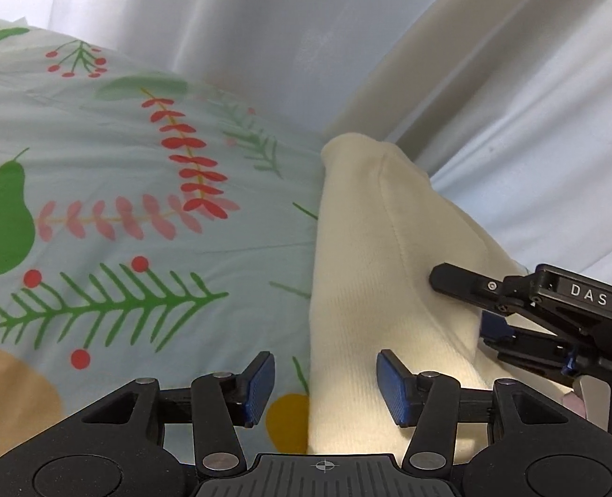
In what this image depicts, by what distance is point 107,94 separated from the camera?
0.768 ft

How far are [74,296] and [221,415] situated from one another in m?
0.118

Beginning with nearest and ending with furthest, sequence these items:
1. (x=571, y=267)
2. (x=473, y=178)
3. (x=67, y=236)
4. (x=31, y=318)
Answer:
(x=31, y=318), (x=67, y=236), (x=473, y=178), (x=571, y=267)

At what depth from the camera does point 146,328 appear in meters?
0.156

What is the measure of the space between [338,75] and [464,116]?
0.146 metres

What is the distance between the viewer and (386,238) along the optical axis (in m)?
0.206

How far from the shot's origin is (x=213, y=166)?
248 mm

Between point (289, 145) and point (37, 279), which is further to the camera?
point (289, 145)

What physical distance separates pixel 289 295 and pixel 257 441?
0.296 feet

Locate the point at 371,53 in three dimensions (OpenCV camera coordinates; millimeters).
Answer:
(58, -184, 289)

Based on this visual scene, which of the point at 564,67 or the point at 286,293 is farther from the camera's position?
the point at 564,67

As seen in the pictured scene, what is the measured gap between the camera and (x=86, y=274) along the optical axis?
0.156 metres

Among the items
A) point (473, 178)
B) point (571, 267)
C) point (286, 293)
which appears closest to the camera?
point (286, 293)

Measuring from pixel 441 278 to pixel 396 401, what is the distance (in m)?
0.104

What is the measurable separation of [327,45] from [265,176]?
146mm

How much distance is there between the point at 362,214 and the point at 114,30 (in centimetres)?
33.9

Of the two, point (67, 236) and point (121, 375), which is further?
point (67, 236)

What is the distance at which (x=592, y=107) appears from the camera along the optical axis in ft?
0.916

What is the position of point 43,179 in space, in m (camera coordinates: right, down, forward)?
(-0.164, -0.046, 0.171)

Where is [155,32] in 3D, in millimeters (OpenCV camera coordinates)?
(-159, -229, 292)

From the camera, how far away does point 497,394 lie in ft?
0.259

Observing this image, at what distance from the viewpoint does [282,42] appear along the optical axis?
0.294m

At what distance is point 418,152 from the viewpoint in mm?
380
